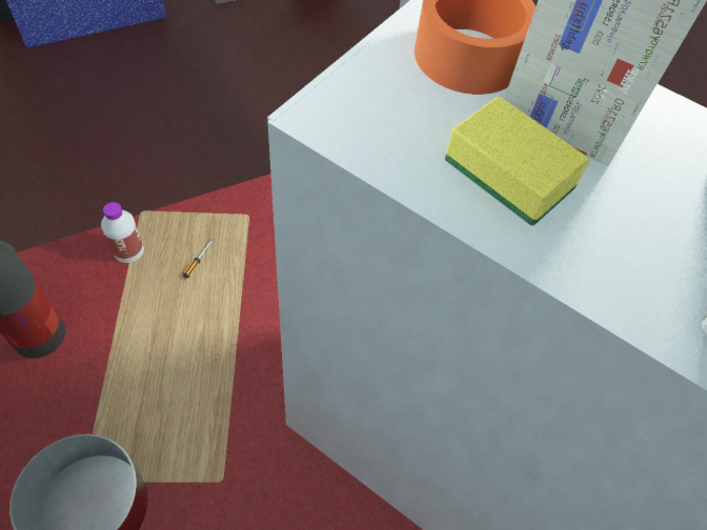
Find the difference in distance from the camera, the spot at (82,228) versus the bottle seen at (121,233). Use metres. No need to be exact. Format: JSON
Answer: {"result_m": 0.86}
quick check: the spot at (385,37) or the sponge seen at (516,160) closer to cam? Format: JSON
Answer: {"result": "sponge seen at (516,160)"}
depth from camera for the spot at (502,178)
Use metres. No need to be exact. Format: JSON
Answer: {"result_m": 0.46}
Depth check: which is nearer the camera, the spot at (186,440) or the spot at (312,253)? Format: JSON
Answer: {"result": "spot at (312,253)"}
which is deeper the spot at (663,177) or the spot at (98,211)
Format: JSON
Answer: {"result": "spot at (98,211)"}
